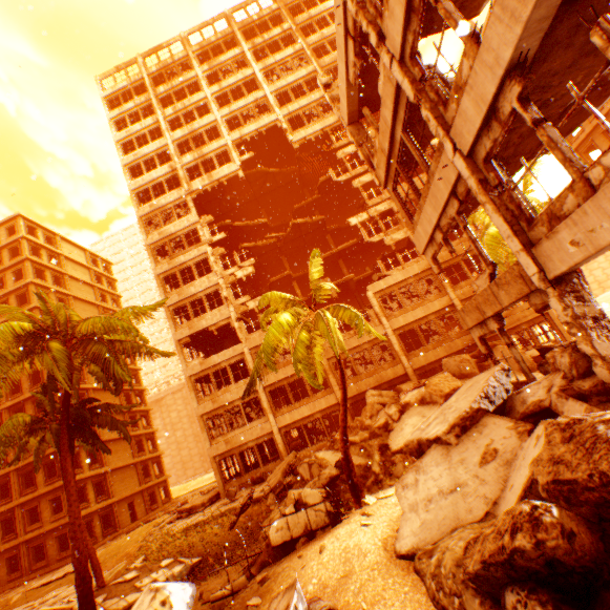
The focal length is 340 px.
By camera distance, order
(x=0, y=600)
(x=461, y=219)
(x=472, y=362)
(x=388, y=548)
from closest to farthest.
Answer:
(x=388, y=548) < (x=461, y=219) < (x=472, y=362) < (x=0, y=600)

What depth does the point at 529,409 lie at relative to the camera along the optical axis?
7330mm

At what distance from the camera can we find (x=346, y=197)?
35.2 meters

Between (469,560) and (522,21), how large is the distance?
6.79m

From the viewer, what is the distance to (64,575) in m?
22.8

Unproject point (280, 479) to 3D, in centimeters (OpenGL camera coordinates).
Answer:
(-114, -813, -1550)

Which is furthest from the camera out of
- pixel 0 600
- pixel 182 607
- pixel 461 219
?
pixel 0 600

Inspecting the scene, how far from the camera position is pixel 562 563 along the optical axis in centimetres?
300

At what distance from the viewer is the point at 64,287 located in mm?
40535

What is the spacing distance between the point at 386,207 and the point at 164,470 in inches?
1654

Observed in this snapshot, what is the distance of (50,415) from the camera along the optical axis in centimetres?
1401

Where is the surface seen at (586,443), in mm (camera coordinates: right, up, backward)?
(2964, -1467, -3578)

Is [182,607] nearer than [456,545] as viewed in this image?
Yes

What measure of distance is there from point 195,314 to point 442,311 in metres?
21.2

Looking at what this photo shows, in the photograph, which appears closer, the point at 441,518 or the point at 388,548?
the point at 441,518

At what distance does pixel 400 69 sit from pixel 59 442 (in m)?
16.7

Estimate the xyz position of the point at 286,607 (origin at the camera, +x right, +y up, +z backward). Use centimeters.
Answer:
(-22, -345, -377)

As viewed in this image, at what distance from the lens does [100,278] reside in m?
49.0

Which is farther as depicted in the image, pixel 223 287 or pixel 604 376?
pixel 223 287

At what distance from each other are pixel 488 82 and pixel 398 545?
26.9ft

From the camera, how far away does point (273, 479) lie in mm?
16761

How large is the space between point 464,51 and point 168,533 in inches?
902

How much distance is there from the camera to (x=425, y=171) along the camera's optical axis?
935 centimetres
